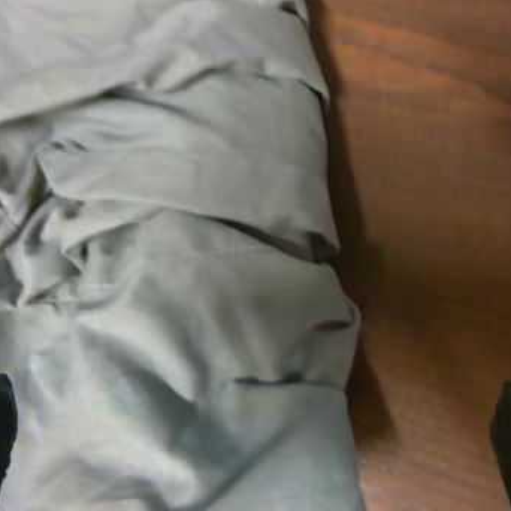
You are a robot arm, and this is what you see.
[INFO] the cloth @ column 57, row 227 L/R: left
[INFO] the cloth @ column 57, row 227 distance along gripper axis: 10.9 centimeters
